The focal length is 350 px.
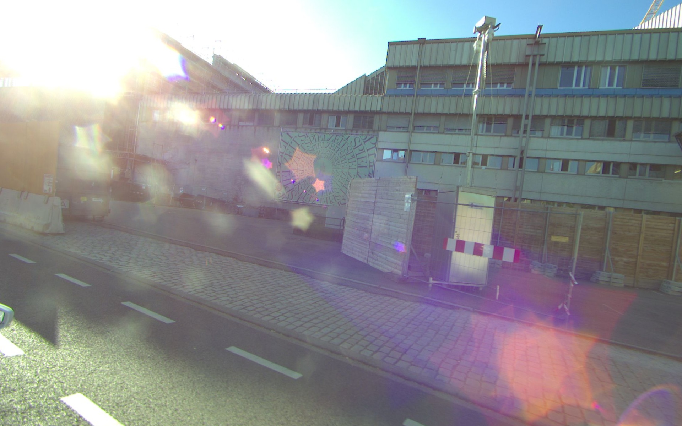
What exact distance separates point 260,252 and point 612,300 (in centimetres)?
944

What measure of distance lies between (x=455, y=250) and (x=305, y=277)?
132 inches

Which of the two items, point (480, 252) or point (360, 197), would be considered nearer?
point (480, 252)

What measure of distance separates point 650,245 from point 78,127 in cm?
5336

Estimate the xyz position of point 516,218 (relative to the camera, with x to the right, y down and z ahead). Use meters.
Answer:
(6.80, -0.17, 13.69)

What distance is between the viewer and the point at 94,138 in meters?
41.2

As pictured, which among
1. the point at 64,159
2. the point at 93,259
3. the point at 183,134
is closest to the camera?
the point at 93,259

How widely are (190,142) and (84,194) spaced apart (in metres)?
25.7

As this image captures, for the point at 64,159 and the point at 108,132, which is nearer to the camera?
the point at 64,159

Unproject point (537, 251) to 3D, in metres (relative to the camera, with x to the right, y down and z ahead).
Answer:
(7.49, 1.06, 13.47)

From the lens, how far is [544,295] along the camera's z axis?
8.77 metres

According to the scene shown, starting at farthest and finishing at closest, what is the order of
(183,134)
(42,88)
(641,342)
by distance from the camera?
(42,88), (183,134), (641,342)

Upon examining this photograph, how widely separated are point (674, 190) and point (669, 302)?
18528 mm

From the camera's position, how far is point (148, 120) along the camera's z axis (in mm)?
39279

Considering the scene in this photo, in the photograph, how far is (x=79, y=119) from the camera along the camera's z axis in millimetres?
42169

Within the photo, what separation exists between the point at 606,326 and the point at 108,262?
32.0 ft

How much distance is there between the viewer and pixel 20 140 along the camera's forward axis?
1075 centimetres

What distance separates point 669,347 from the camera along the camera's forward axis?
5.71 meters

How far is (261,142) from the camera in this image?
3379 centimetres

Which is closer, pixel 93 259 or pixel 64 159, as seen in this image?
pixel 93 259

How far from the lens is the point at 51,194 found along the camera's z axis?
970cm

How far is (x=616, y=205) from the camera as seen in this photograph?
23902 mm

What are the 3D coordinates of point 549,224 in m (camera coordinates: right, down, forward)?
(7.84, 0.06, 13.31)
